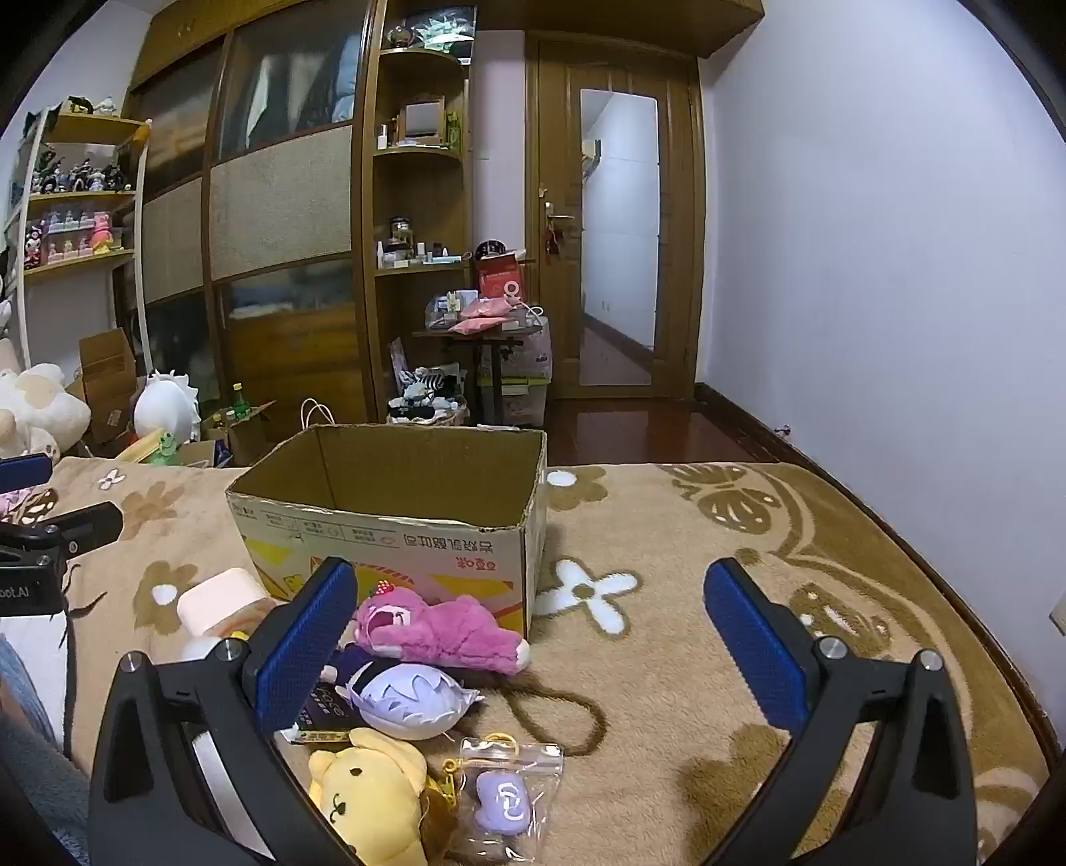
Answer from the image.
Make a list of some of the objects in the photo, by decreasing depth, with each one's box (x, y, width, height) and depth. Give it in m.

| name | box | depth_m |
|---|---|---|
| wooden door | [527, 37, 179, 361] | 1.720 |
| light pink object | [460, 297, 54, 23] | 1.200 |
| light pink object | [449, 317, 58, 17] | 1.165 |
| cardboard box | [202, 401, 73, 66] | 1.084 |
| cardboard box | [177, 440, 42, 28] | 0.877 |
| cardboard box | [226, 425, 320, 211] | 0.400 |
| light pink object | [177, 568, 99, 70] | 0.232 |
| pink plush toy | [354, 582, 176, 93] | 0.224 |
| purple haired plush doll | [320, 644, 160, 96] | 0.179 |

